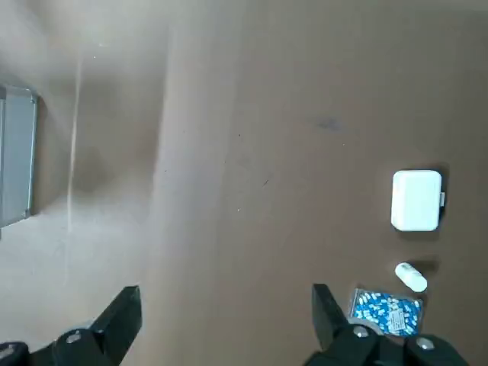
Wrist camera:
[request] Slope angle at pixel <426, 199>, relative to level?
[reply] 1°
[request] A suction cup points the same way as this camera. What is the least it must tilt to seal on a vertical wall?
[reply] 81°
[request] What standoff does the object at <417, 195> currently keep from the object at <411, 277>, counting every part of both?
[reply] 75 mm
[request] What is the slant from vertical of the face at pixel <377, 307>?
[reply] 82°
